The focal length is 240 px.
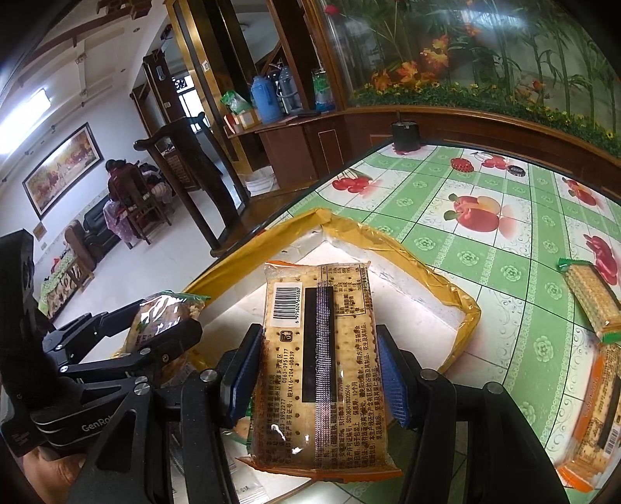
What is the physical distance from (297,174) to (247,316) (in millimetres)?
1404

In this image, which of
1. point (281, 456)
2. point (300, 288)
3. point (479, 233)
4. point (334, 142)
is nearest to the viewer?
point (281, 456)

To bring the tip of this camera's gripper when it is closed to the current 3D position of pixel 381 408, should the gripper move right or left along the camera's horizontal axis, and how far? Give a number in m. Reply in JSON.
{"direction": "right", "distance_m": 0.026}

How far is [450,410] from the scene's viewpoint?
0.05m

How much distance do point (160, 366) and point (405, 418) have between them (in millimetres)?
118

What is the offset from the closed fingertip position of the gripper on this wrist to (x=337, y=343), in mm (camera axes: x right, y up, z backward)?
(8, 2, 24)

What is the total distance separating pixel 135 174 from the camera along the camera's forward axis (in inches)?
80.33

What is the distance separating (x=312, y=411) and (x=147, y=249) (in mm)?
3036

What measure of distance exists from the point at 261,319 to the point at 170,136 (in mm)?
827

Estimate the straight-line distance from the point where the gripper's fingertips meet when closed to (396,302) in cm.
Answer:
8.5

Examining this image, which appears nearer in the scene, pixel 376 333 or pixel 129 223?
pixel 376 333

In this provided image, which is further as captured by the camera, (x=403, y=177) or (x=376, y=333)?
(x=403, y=177)

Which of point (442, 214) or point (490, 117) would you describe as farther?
point (490, 117)

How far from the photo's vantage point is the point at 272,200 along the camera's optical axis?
3.383 feet

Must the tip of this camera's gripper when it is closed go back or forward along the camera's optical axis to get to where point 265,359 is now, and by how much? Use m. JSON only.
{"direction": "back", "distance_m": 0.028}

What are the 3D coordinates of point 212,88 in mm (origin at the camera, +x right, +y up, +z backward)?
(-841, 1445, -1399)

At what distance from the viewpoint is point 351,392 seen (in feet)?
0.29

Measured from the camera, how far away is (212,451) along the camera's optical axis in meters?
0.04

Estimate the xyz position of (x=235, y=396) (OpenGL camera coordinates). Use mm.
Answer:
(-27, -43, -68)

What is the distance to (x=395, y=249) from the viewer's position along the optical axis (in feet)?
0.59

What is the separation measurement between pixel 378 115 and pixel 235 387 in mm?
1284

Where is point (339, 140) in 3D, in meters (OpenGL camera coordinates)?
(0.130, 0.724, -1.232)

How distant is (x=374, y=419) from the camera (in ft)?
0.27

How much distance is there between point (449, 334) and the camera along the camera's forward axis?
0.15 meters

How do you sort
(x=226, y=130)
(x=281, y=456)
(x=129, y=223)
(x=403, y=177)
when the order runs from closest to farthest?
(x=281, y=456)
(x=403, y=177)
(x=226, y=130)
(x=129, y=223)

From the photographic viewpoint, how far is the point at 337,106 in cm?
111.2

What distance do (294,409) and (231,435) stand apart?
0.09 metres
